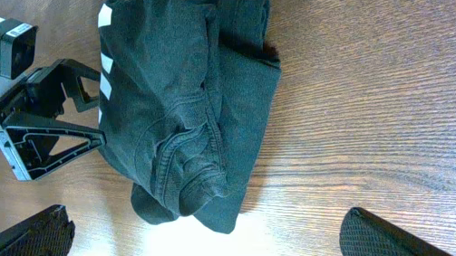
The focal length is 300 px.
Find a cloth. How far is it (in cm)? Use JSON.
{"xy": [191, 74], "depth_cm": 22.5}
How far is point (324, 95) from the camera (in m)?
0.22
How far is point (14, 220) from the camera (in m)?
0.78
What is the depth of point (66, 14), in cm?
39.8
